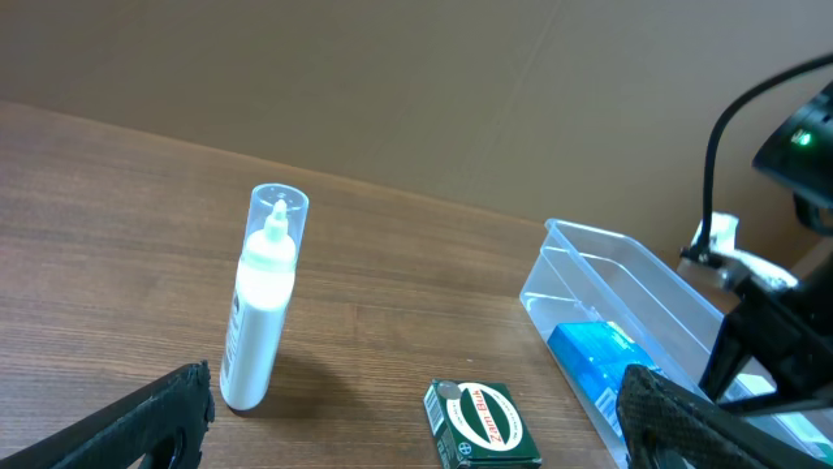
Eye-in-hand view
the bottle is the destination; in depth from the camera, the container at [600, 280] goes closer
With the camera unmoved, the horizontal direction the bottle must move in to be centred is right.
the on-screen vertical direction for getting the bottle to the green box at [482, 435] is down
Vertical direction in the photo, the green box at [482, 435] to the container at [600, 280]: up.
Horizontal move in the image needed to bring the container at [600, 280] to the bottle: left.
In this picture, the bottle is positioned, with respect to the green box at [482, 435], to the left.
